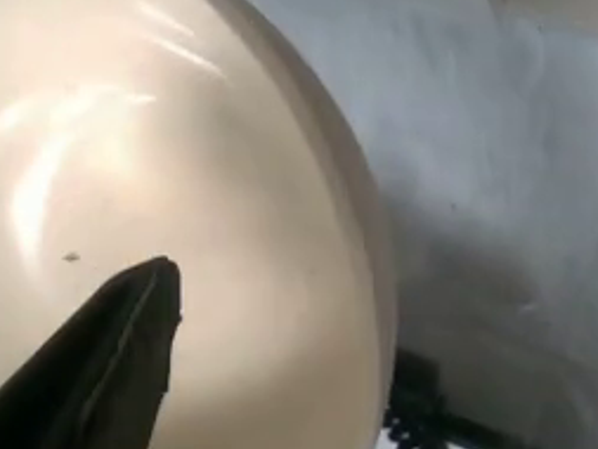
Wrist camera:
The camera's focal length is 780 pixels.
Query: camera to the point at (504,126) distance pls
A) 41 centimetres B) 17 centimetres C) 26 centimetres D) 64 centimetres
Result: D
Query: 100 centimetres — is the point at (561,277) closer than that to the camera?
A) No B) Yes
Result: B
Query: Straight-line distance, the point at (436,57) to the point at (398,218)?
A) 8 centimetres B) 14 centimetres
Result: B
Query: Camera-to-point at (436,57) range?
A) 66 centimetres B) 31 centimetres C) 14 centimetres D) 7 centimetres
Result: A
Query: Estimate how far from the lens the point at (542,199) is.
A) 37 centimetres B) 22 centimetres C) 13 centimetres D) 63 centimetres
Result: D
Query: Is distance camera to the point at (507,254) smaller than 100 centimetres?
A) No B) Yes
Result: B
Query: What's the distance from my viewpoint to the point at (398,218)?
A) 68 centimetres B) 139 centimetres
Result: A
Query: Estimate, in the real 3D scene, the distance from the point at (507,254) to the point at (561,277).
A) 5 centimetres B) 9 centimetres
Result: A
